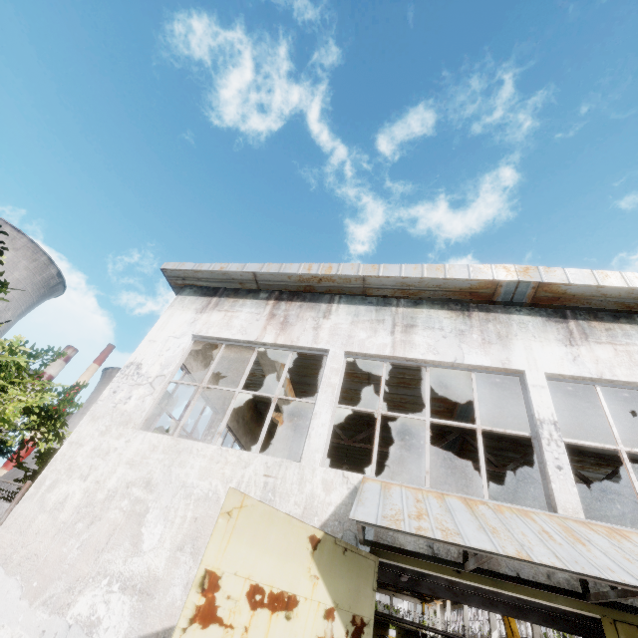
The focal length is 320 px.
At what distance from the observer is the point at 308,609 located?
362cm

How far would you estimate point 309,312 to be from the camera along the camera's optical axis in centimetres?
846

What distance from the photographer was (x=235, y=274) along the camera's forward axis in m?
9.20

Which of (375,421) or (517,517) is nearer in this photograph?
(517,517)

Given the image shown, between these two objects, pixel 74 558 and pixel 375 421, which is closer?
pixel 74 558

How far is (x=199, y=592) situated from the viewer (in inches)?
115

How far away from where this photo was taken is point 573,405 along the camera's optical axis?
33.4ft

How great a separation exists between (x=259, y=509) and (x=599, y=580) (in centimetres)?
354

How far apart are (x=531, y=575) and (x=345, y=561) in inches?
102

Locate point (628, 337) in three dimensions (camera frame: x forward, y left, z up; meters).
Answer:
(6.77, -6.56, -0.39)

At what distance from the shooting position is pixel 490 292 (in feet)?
25.8

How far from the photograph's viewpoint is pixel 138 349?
830 cm

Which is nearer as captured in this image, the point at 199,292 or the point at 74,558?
the point at 74,558

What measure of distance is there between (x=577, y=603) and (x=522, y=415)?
26.5ft

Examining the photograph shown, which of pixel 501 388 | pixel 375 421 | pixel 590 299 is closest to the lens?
pixel 590 299

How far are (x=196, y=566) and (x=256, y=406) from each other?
10436 mm

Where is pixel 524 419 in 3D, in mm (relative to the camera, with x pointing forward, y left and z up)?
(11398, -7356, -3580)

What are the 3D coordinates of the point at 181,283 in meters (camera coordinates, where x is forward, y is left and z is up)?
(9.97, 4.28, 1.11)

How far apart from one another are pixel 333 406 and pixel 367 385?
563cm

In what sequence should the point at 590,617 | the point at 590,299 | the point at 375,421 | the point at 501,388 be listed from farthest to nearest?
the point at 375,421, the point at 501,388, the point at 590,299, the point at 590,617

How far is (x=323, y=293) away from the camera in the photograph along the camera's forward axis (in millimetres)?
9039

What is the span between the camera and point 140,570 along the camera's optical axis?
498cm

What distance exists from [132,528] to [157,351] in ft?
13.1
